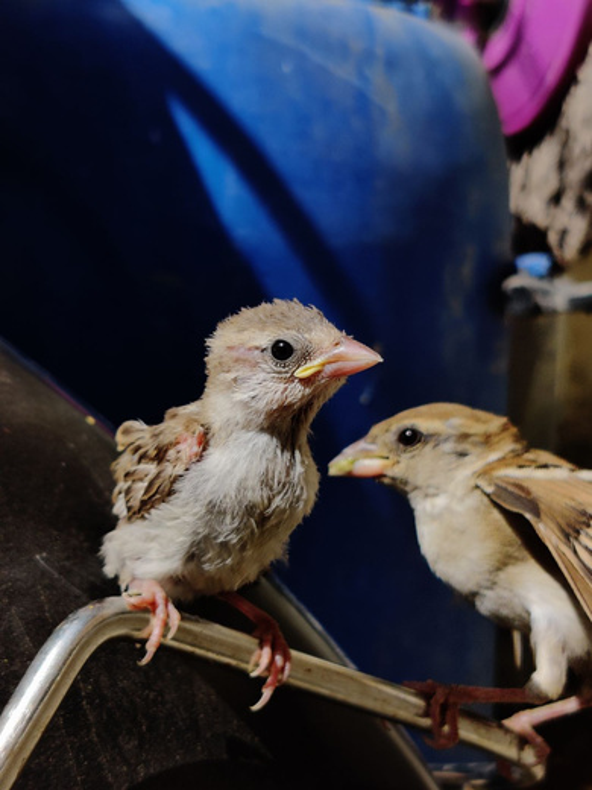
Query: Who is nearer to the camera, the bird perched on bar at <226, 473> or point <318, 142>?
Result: The bird perched on bar at <226, 473>.
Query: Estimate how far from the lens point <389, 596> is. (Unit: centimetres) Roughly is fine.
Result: 37 centimetres.
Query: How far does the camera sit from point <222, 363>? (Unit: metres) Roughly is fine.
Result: 0.25 metres.
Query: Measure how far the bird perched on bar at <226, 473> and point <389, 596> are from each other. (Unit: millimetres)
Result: 132 millimetres.
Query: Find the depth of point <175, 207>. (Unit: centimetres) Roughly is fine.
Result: 33 centimetres.
